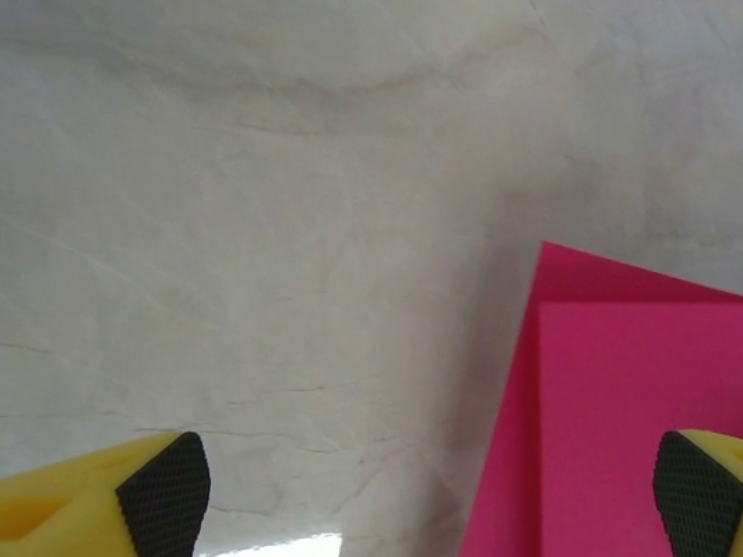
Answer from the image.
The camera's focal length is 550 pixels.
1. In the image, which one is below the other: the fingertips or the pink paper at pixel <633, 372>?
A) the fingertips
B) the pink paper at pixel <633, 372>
A
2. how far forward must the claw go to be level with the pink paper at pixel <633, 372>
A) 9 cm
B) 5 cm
A
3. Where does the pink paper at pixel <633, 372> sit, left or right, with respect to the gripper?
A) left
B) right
B
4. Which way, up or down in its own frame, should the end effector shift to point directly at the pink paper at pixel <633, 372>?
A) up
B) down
B
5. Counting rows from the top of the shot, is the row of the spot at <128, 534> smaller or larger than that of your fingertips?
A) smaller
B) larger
B
